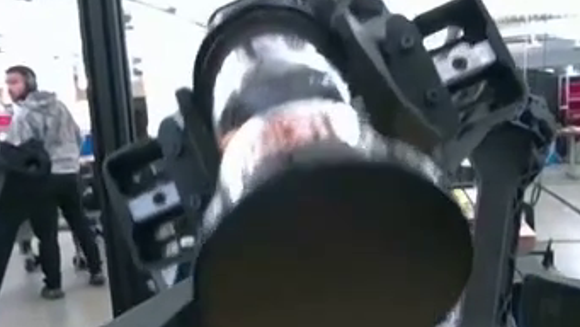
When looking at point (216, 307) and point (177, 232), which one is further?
point (177, 232)

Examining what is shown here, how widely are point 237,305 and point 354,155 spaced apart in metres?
0.030

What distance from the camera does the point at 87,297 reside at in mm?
4008

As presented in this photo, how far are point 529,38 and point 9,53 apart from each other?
4897 millimetres

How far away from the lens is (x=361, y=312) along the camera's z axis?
0.300 ft

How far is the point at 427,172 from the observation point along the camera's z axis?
8.4 cm

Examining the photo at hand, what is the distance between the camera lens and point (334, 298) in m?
0.090

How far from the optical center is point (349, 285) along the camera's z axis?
0.292 ft

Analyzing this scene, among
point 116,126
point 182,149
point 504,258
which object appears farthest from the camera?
point 116,126

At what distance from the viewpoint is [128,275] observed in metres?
0.575

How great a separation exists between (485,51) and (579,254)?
168.00 inches

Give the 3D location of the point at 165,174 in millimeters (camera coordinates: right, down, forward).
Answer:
(-57, 6, 261)

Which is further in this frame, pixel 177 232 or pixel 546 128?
pixel 546 128

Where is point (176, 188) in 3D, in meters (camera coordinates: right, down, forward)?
(-0.048, 0.011, 0.236)

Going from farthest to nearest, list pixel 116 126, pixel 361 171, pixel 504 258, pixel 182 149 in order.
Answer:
pixel 116 126, pixel 504 258, pixel 182 149, pixel 361 171

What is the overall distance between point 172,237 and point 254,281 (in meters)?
0.175

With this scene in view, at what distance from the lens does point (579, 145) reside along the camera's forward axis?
18.992 feet

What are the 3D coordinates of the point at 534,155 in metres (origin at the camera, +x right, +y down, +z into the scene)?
(0.236, -0.007, 0.519)

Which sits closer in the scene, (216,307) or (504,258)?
(216,307)

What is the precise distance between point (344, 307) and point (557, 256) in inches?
171.76

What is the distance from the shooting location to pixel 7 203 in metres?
0.711

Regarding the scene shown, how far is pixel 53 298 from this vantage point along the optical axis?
4027 mm

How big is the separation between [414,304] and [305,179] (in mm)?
31
